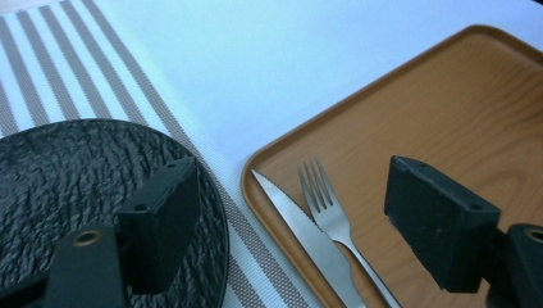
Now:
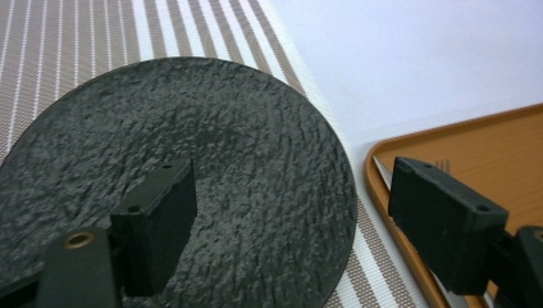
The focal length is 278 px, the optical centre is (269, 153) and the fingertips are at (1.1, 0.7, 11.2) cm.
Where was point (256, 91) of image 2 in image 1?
[115, 142]
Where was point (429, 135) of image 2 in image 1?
[304, 129]
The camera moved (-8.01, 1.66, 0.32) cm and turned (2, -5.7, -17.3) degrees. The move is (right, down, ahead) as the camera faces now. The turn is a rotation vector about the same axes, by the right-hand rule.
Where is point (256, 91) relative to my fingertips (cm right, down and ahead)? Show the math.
In image 1: (115, 142)
Lens distortion: small
Corrected for the turn = (115, 142) rotated by (-2, 5.7, 17.3) degrees = (158, 113)
Parallax in x = 158 - 256 = -98 px
Pixels from centre = 158 - 269 = -111 px
Depth = (focal length * move right - pixels from centre * move ahead) / parallax = (278 * (-8.01) - (-111) * 0.32) / (-98) = (-2226.78 - (-35.52)) / (-98) = -2191.26 / (-98) = 22.4 cm
Right of the camera = (x - centre x) * depth / focal length = (256 - 269) * 22.4 / 278 = -1.0 cm
Down from the camera = (y - centre y) * depth / focal length = (91 - 153) * 22.4 / 278 = -5.0 cm
Offset = (right, down, depth) - fingertips = (-1.0, -5.0, 22.4) - (1.1, 0.7, 11.2) = (-2.1, -5.7, 11.2) cm
Between the fingers? no
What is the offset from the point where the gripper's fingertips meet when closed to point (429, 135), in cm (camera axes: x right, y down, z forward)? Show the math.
In image 1: (304, 129)
Lens distortion: small
Corrected for the turn = (304, 129) rotated by (-2, 5.7, 17.3) degrees = (336, 154)
Parallax in x = 336 - 429 = -93 px
Pixels from centre = 336 - 269 = 67 px
Depth = (focal length * move right - pixels from centre * move ahead) / parallax = (278 * (-8.01) - 67 * 0.32) / (-93) = (-2226.78 - 21.44) / (-93) = -2248.22 / (-93) = 24.2 cm
Right of the camera = (x - centre x) * depth / focal length = (429 - 269) * 24.2 / 278 = 13.9 cm
Down from the camera = (y - centre y) * depth / focal length = (135 - 153) * 24.2 / 278 = -1.6 cm
Offset = (right, down, depth) - fingertips = (13.9, -1.6, 24.2) - (1.1, 0.7, 11.2) = (12.8, -2.3, 13.0) cm
Between the fingers? no
